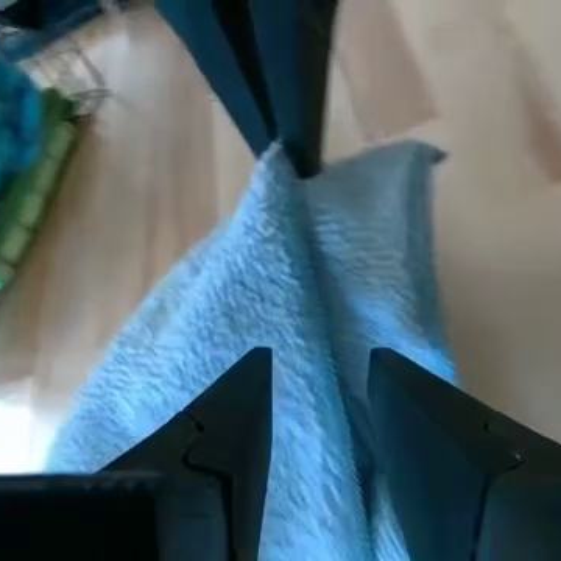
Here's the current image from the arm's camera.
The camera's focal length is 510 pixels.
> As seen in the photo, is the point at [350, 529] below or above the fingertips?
The point at [350, 529] appears below the fingertips in the photo.
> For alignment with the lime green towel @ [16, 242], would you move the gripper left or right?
That's left.
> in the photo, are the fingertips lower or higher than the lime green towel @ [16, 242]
In the photo, the fingertips appear lower than the lime green towel @ [16, 242].
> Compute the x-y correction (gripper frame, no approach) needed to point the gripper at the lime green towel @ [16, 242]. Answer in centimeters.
Move 19.7 cm left and 3.6 cm down.
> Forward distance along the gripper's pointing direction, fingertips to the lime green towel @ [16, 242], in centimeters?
The lime green towel @ [16, 242]: 24.3 cm.
